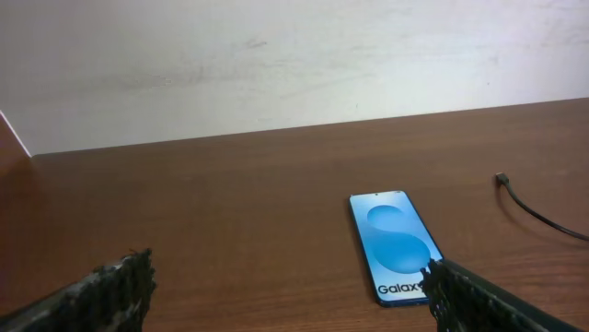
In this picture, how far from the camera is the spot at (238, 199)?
About 431 millimetres
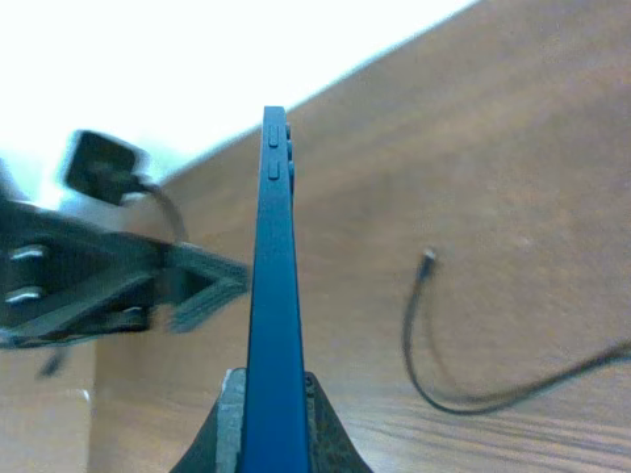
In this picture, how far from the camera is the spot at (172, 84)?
About 541 millimetres
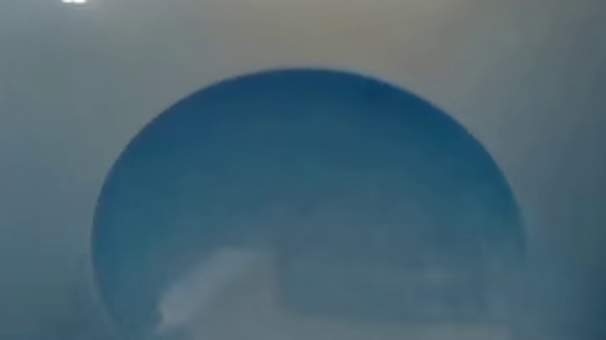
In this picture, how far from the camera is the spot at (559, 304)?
About 77 millimetres
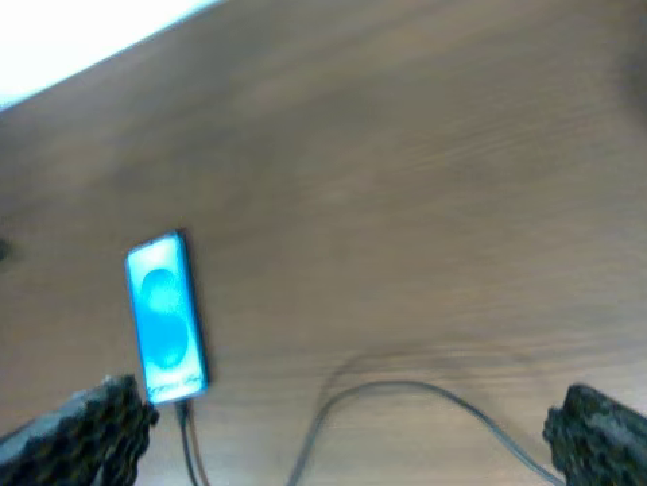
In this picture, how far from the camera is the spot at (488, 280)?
About 327 millimetres
